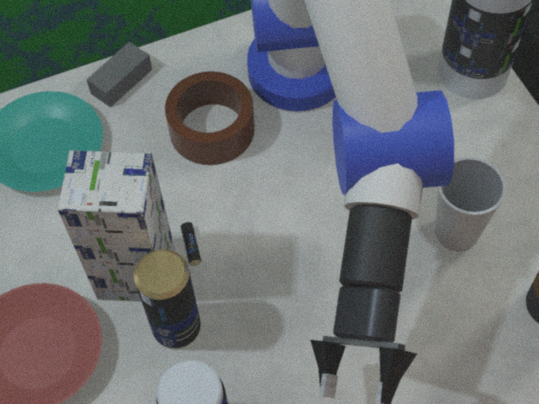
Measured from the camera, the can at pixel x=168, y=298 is 86.5 cm away.
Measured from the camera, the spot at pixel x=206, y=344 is 97.8 cm away.
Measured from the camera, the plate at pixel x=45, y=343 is 97.9 cm away.
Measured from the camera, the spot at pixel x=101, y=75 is 113.0 cm away.
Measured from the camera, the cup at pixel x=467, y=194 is 101.6 cm away.
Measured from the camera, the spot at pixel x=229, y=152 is 108.1 cm away.
